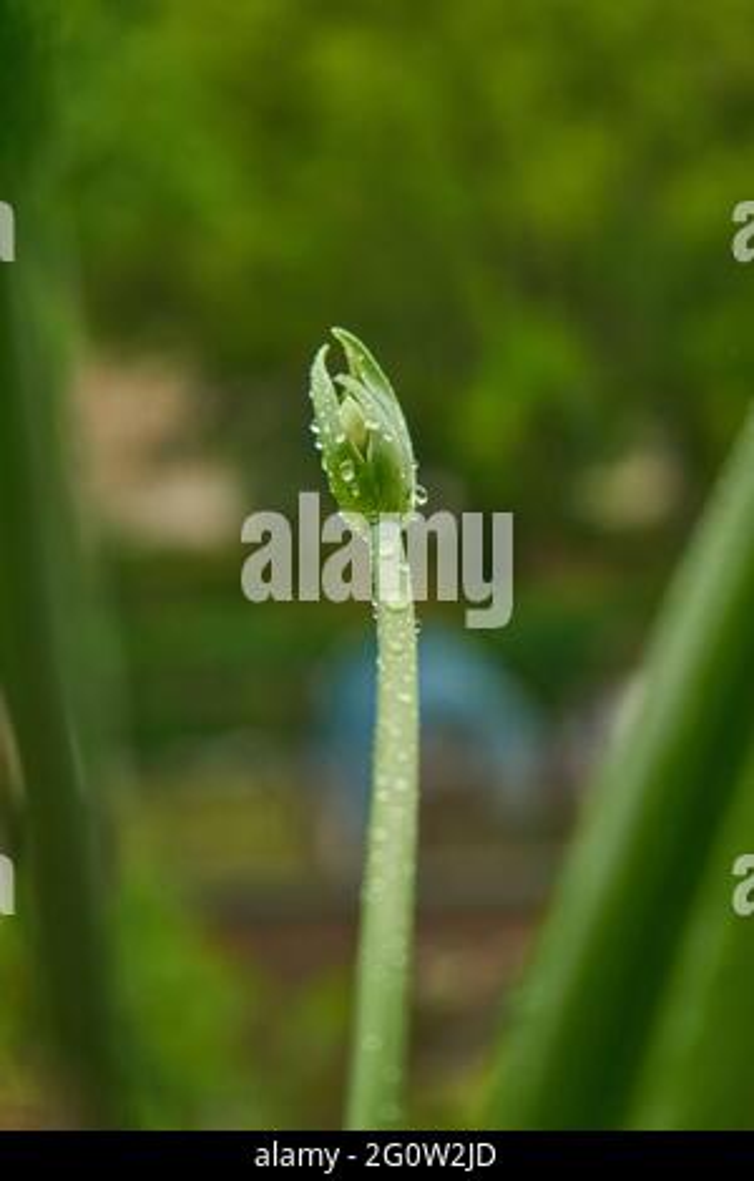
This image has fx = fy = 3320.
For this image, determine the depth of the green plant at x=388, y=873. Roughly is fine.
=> Estimated at 595 millimeters.
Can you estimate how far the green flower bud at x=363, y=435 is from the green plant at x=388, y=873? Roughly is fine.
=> Somewhere around 79 millimeters.
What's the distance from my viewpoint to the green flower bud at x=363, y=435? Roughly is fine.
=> About 591 millimeters.
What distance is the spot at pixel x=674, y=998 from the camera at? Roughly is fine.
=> I'd say 607 millimeters.
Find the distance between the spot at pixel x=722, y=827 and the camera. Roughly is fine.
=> It's about 606 millimeters away.
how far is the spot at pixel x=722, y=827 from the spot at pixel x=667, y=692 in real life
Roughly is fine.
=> roughly 27 millimeters
